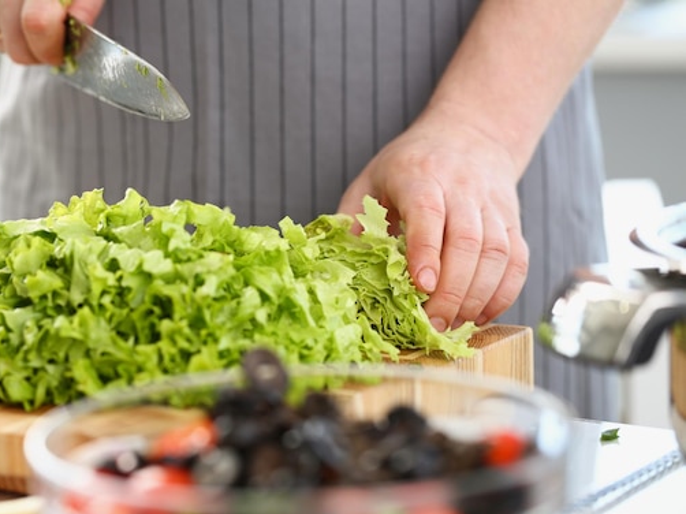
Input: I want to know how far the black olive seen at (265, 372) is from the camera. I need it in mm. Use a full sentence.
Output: Seen from the camera, the black olive seen at (265, 372) lies at a depth of 867 mm.
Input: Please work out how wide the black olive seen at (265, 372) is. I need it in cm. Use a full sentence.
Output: The black olive seen at (265, 372) is approximately 1.6 cm in width.
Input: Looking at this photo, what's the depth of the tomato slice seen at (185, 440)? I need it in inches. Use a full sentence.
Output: The z-distance from the camera to the tomato slice seen at (185, 440) is 33.5 in.
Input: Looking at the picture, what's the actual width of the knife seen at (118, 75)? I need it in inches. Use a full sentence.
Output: A gripper closing on the knife seen at (118, 75) needs an opening of about 1.4 in.
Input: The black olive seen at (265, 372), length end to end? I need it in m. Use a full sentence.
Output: Lengthwise, the black olive seen at (265, 372) comes in at around 0.024 m.
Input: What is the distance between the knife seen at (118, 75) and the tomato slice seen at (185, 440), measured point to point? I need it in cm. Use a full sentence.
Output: The 3D distance between the knife seen at (118, 75) and the tomato slice seen at (185, 440) comes to 46.3 cm.
